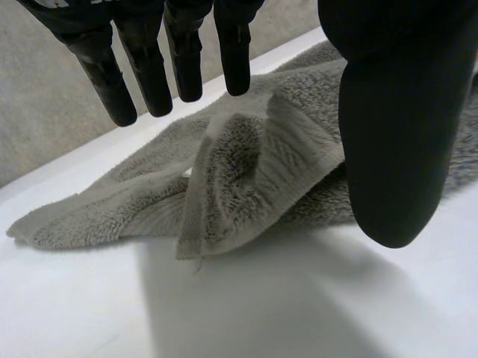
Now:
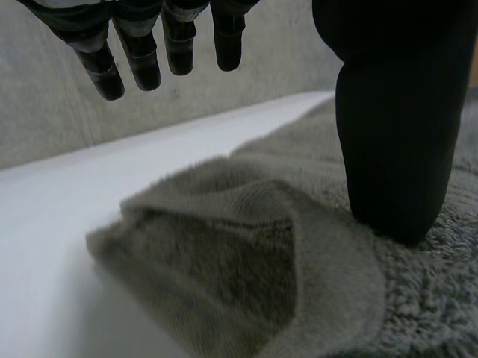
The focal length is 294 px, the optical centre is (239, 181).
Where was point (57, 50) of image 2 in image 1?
out of view
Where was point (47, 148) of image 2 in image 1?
[204, 72]
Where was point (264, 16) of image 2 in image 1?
out of view
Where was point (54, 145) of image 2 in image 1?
[209, 70]
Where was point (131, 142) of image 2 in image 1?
[275, 55]
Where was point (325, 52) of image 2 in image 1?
out of view
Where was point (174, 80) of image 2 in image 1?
out of view
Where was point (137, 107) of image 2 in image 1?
[271, 20]
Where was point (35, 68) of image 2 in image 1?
out of view
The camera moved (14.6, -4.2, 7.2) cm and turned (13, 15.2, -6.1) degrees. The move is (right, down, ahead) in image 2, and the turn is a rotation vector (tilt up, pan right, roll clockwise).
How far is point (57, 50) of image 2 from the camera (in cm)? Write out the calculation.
Same point in image 1: out of view, so can't triangulate
Depth by eye ~ 54.7 cm
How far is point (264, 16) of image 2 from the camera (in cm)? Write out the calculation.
Same point in image 1: out of view, so can't triangulate
Depth by eye ~ 80.2 cm
